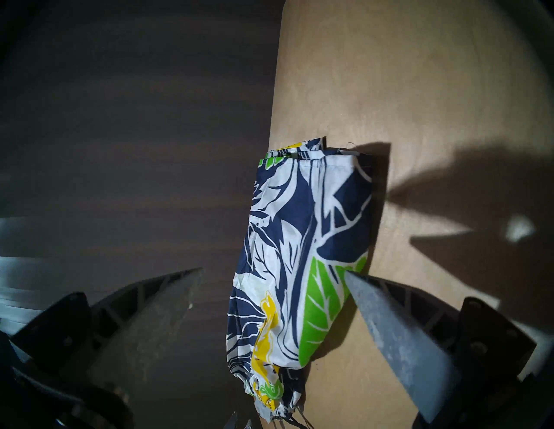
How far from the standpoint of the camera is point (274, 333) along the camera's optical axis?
233 millimetres

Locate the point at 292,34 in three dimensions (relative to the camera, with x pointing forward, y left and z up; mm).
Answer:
(267, -26, 254)

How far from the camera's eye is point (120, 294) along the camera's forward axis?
0.220 ft

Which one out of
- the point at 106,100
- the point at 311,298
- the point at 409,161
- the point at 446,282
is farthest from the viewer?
the point at 106,100

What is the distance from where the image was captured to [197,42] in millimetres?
632

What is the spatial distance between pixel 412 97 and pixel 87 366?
0.647 ft

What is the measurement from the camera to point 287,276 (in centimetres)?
26.5

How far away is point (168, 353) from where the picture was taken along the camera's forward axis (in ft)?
4.489

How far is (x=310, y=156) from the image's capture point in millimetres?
223

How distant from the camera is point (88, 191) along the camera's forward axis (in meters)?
0.750

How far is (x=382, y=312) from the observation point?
0.243 feet

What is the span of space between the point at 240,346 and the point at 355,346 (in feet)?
0.904

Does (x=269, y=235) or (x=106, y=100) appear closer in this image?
(x=269, y=235)

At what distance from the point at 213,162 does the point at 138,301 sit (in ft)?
2.801

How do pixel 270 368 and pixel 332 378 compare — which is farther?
pixel 270 368

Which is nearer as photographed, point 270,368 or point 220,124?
point 270,368

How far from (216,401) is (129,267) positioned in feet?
6.164

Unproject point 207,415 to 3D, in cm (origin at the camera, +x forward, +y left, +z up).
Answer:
(170.7, 65.6, -199.5)

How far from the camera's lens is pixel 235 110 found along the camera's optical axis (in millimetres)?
786

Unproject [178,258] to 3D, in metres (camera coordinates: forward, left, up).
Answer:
(1.037, 0.483, -0.226)

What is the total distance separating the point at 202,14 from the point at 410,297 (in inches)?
36.25

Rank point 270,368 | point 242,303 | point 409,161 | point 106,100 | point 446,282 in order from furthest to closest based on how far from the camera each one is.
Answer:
point 106,100
point 242,303
point 270,368
point 409,161
point 446,282

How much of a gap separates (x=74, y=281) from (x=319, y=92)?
54.46 inches
